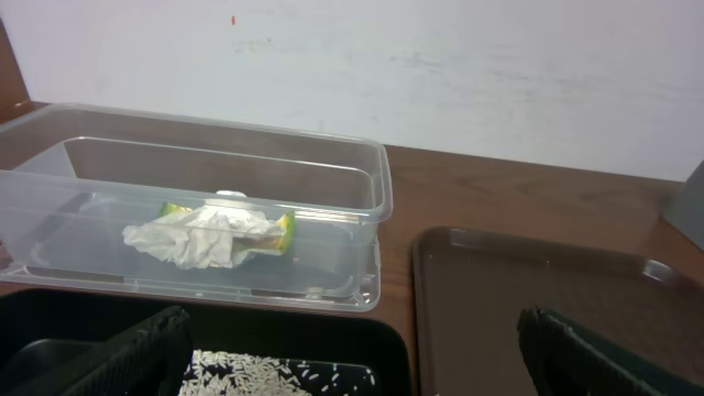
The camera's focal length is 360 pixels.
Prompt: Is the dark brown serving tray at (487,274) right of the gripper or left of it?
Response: Right

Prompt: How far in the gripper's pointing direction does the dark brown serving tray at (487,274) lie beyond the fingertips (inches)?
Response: Approx. 8.7 inches

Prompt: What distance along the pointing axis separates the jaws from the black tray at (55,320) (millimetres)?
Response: Approx. 110 millimetres

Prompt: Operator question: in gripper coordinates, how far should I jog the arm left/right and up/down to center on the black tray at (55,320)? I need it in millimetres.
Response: 205 millimetres left, then 110 millimetres down

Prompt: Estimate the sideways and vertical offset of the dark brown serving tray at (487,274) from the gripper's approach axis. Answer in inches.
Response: 5.3 inches right, then 6.1 inches down

